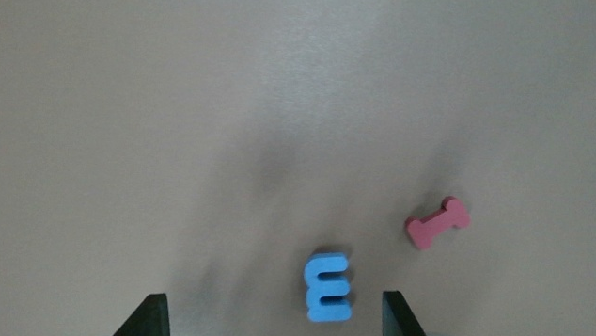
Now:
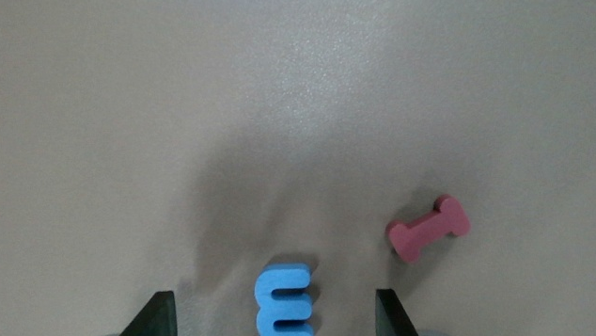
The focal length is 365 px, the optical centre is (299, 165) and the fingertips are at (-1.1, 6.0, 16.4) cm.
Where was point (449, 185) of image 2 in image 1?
[453, 188]
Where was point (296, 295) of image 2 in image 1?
[336, 277]
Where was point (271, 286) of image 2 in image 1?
[317, 270]
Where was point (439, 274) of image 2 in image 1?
[446, 257]
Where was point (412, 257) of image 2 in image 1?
[425, 245]
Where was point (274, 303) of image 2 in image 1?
[320, 283]
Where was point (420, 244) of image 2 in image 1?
[432, 235]
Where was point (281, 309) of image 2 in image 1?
[325, 288]
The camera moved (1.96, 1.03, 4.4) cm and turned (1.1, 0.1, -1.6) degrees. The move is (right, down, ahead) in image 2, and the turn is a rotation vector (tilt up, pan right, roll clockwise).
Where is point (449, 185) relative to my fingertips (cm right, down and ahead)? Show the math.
Same point in image 1: (453, 188)
Lens distortion: small
With the camera's turn undone = (453, 188) rotated by (-1.1, -0.1, 1.6) degrees = (452, 199)
Parallax in y = 199 - 185 = 14 px
Pixels from centre = 199 - 165 = 34 px
Depth = (focal length · move down - pixels from centre · move ahead) / parallax = (365 · 1.03 - 34 · 4.4) / 14 = (375.95 - 149.6) / 14 = 226.35 / 14 = 16.2 cm
Right of the camera = (x - centre x) · depth / focal length = (449 - 299) · 16.2 / 365 = 6.7 cm
Down from the camera = (y - centre y) · depth / focal length = (185 - 165) · 16.2 / 365 = 0.9 cm
From the fingertips = (right, down, depth) - fingertips = (6.7, 0.9, 16.2) - (-1.1, 6.0, 16.4) = (7.8, -5.1, -0.2) cm
Between the fingers? no
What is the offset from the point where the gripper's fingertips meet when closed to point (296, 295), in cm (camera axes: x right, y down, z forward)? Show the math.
Same point in image 1: (336, 277)
Lens distortion: small
With the camera's turn undone = (336, 277) rotated by (-1.1, -0.1, 1.6) degrees = (332, 286)
Parallax in x = 332 - 296 = 36 px
Pixels from centre = 332 - 299 = 33 px
Depth = (focal length · move right - pixels from centre · move ahead) / parallax = (365 · 1.96 - 33 · 4.4) / 36 = (715.4 - 145.2) / 36 = 570.2 / 36 = 15.8 cm
Right of the camera = (x - centre x) · depth / focal length = (296 - 299) · 15.8 / 365 = -0.1 cm
Down from the camera = (y - centre y) · depth / focal length = (295 - 165) · 15.8 / 365 = 5.6 cm
From the fingertips = (right, down, depth) - fingertips = (-0.1, 5.6, 15.8) - (-1.1, 6.0, 16.4) = (1.0, -0.4, -0.6) cm
Between the fingers? yes
